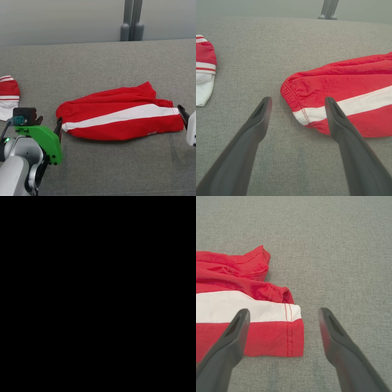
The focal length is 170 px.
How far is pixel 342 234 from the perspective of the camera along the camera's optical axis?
308 mm

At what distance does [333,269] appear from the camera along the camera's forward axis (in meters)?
0.269

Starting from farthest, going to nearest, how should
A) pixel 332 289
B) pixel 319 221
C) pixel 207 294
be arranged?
1. pixel 319 221
2. pixel 332 289
3. pixel 207 294

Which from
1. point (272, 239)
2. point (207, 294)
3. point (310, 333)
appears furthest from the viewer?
point (272, 239)

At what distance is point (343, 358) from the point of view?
77 mm

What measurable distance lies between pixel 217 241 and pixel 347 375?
0.301 m

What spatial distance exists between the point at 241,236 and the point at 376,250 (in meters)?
0.229

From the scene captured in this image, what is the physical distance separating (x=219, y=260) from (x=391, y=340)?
0.240m

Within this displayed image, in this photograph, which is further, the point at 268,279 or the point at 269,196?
the point at 269,196

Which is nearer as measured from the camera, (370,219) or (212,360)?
(212,360)

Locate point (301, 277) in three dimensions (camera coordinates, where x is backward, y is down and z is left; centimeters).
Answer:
(-26.0, -2.4, -1.1)

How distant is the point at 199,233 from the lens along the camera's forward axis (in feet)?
1.006

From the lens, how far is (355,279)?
26.2 cm

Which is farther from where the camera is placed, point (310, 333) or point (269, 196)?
point (269, 196)

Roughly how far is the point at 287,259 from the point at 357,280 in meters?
0.109

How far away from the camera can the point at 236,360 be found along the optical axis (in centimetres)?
8.0

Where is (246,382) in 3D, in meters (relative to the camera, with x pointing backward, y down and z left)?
(-0.197, 0.105, 0.056)

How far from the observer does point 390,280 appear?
0.263m

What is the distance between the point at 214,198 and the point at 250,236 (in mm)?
181

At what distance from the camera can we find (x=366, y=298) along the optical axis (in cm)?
24.7

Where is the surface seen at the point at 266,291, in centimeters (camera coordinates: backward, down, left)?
(-19.9, -0.3, 3.2)

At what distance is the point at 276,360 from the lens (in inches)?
8.15
